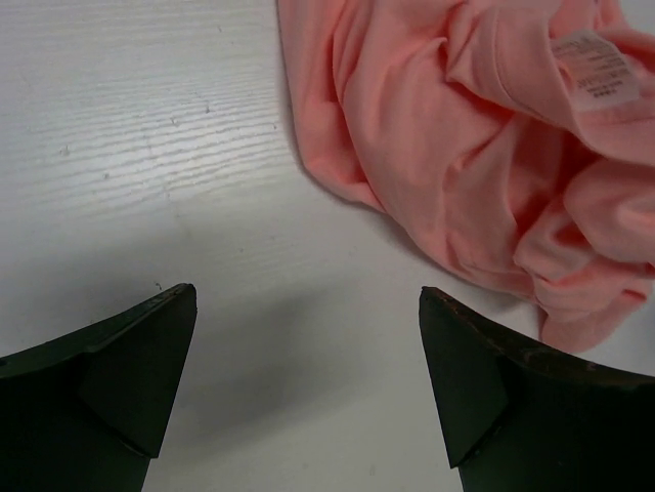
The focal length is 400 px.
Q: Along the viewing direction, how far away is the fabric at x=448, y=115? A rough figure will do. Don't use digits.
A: One hundred eighty-seven millimetres.
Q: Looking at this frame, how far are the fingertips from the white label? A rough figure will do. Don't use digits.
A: One hundred forty-seven millimetres.
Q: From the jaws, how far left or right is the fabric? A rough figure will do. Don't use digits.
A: Right sixty-five millimetres.
